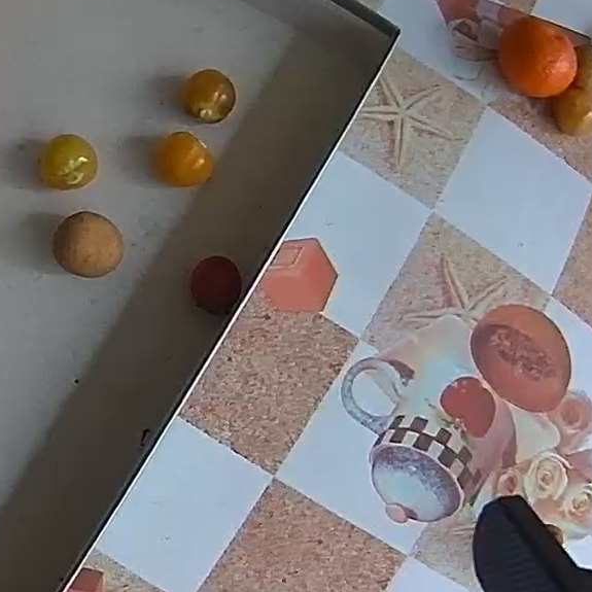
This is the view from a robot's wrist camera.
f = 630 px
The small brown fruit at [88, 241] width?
Around 2.5 centimetres.
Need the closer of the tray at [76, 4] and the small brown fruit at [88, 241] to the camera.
The small brown fruit.
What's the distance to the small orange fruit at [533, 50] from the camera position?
Around 23.3 centimetres.
